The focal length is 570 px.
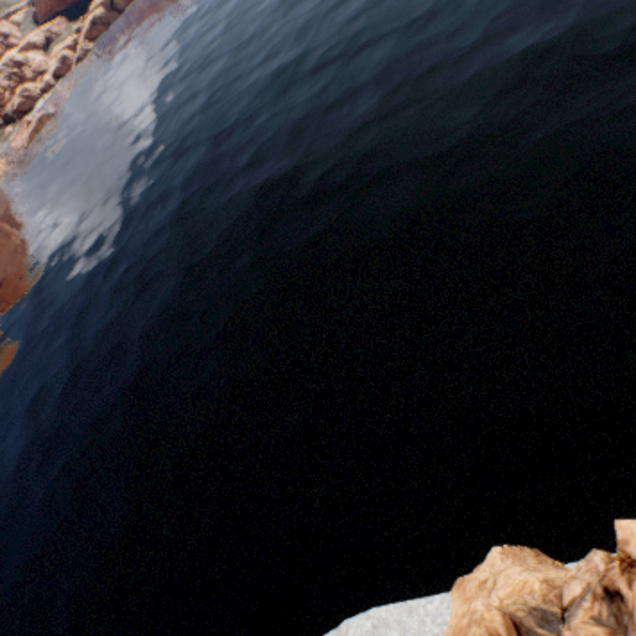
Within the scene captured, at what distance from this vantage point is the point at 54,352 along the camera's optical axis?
1905 inches

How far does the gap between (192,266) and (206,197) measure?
904cm

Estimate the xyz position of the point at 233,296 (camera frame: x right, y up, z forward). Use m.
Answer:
(-6.19, 1.51, 40.23)

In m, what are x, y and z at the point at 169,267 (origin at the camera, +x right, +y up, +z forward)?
(-12.77, 4.25, 47.26)

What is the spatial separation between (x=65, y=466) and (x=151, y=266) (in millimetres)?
19188

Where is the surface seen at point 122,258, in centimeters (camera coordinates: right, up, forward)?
(-1883, 568, 5272)

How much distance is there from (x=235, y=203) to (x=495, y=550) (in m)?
35.1

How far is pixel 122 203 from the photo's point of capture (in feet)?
201

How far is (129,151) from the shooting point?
230ft

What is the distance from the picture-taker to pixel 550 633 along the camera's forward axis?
1349 centimetres

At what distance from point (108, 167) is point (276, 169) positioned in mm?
33173

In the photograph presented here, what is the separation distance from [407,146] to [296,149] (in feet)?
36.4

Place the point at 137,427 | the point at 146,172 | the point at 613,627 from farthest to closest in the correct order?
the point at 146,172 > the point at 137,427 > the point at 613,627

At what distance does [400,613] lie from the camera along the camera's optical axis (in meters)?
22.0

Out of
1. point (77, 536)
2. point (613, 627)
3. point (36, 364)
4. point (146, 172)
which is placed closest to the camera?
point (613, 627)

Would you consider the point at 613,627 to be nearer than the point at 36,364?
Yes

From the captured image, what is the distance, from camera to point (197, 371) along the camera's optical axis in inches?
1454

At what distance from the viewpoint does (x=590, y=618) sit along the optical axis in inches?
439

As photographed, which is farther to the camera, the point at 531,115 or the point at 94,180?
the point at 94,180

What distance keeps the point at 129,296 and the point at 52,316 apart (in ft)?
36.8

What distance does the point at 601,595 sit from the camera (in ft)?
37.2

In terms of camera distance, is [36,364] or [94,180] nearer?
[36,364]

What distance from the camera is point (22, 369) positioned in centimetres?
4937
